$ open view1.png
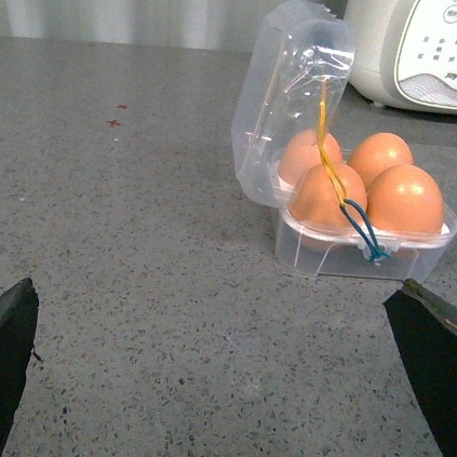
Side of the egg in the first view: right.
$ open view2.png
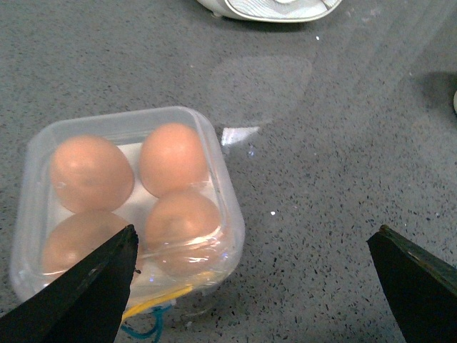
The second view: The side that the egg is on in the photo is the left.
